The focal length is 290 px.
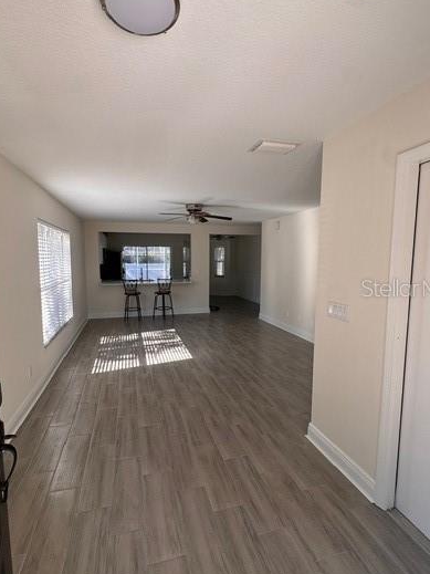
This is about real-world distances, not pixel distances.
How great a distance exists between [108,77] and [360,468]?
110 inches

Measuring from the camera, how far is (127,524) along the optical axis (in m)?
1.68

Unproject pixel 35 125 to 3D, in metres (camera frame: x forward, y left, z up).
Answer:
(1.94, 1.23, 1.10)

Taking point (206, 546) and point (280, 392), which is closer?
point (206, 546)

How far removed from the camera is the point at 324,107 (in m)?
1.81

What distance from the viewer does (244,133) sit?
2.13 metres

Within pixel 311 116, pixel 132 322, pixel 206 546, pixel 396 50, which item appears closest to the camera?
pixel 396 50

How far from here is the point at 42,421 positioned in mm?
2717

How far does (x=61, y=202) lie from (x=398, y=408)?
4994 millimetres

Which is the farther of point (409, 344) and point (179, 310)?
point (179, 310)

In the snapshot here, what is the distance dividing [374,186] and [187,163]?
1618 mm

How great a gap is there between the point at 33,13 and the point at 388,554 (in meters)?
2.93

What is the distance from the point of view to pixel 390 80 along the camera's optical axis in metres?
1.55

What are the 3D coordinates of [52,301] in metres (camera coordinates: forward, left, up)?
(4.04, 2.31, -0.21)

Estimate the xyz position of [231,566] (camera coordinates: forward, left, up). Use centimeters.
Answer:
(147, -8, -140)

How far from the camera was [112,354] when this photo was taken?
4.72 metres

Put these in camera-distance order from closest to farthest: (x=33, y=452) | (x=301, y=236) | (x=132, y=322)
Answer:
(x=33, y=452)
(x=301, y=236)
(x=132, y=322)

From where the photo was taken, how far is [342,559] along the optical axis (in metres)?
1.55

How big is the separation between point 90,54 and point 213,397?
3094 mm

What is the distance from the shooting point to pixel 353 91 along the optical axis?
1.64m

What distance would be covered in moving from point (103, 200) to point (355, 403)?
420 centimetres

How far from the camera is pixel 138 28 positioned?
1.05 meters

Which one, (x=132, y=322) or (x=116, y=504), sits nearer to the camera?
(x=116, y=504)
